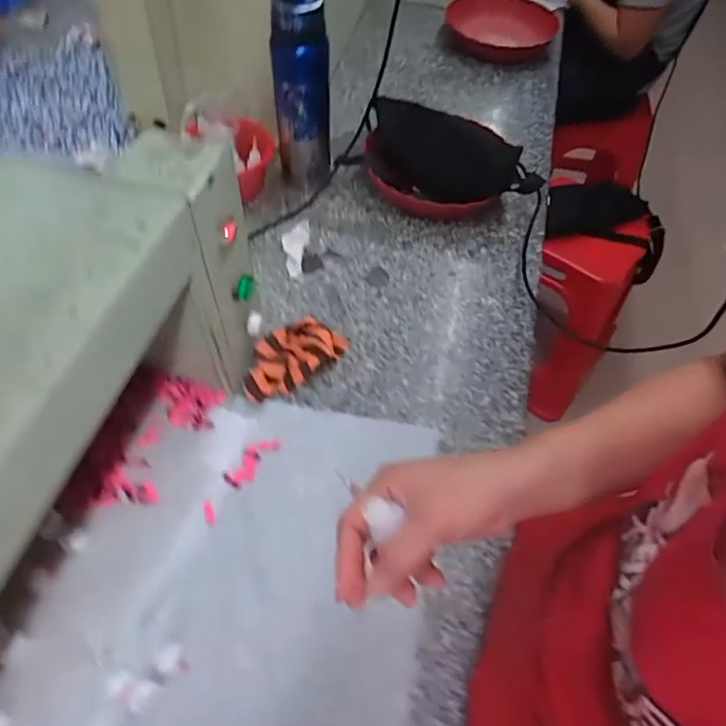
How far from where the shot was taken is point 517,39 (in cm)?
127.9

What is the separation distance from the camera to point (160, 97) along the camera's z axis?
83.8cm

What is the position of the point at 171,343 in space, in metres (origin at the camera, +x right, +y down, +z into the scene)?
(-0.196, -0.020, 0.550)

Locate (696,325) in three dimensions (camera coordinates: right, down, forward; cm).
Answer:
(91.8, -10.3, 147.4)

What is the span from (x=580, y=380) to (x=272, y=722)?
1.18 metres

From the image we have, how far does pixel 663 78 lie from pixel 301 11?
1.17 m

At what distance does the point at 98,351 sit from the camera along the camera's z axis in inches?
13.95

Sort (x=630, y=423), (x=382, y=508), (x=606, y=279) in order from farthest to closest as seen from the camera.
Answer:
(x=606, y=279) > (x=630, y=423) > (x=382, y=508)

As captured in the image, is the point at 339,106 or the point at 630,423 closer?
the point at 630,423

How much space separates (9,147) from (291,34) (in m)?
0.54

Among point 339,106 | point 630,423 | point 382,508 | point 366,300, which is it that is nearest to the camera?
point 382,508

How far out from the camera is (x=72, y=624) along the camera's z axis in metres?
0.49

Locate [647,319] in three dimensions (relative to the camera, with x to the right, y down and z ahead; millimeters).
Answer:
(805, -123, 1517)

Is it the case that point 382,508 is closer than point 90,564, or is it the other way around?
point 382,508

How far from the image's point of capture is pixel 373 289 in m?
0.77

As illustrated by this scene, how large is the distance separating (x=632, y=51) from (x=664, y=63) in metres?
0.10

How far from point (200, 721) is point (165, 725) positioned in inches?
1.14

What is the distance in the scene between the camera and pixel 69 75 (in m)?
1.03

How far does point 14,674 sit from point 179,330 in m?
0.33

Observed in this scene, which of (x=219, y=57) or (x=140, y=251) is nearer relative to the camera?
(x=140, y=251)

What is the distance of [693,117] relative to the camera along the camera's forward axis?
4.832 ft

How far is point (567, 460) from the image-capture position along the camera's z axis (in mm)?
328

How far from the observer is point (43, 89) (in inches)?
39.79
